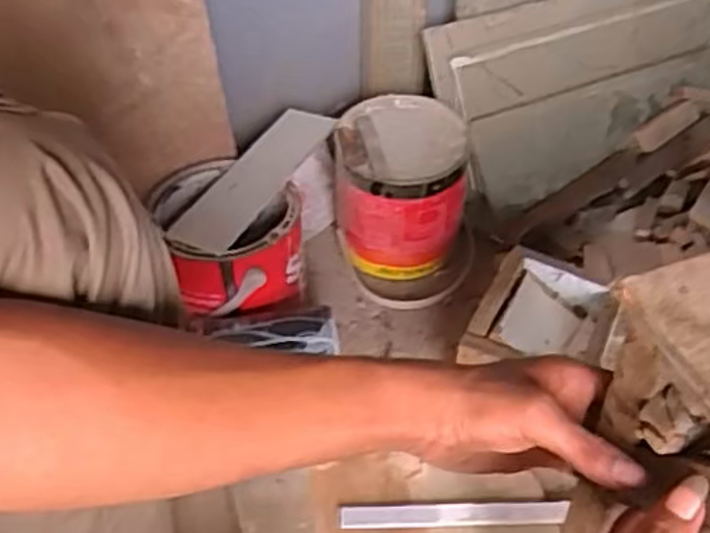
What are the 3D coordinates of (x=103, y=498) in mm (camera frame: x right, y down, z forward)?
(-102, 95, 357)

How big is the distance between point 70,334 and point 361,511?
0.458 meters

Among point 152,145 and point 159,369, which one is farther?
point 152,145

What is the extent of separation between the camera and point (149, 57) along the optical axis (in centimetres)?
81.5

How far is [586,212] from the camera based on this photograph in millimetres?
999

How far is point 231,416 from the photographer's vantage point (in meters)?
0.373

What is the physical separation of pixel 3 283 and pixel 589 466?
28.2 centimetres

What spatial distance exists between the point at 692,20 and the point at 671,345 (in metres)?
0.904

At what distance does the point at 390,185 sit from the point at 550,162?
25.3 cm

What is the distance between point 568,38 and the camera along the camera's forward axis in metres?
1.034

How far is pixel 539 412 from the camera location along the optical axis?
417 mm

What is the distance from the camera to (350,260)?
98.1cm

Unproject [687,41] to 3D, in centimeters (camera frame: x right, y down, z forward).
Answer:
(46.0, -31.2, 110.0)

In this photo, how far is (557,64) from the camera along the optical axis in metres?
1.029

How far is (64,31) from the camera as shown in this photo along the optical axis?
2.532 feet

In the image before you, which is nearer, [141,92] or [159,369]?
[159,369]

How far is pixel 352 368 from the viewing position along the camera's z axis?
16.43 inches

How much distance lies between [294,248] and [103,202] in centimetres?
45.4

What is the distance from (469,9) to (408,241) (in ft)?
0.994

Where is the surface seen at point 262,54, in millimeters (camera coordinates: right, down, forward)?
(-121, -281, 1087)
